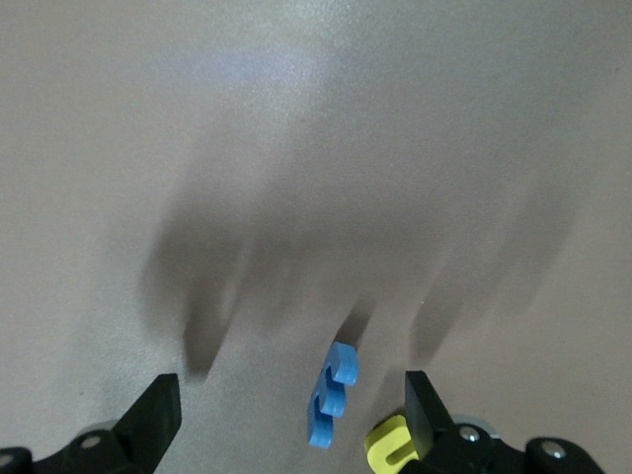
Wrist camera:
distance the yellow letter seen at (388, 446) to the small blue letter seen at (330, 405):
4.5 centimetres
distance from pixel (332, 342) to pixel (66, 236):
11.2 centimetres
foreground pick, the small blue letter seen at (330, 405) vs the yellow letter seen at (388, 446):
The small blue letter
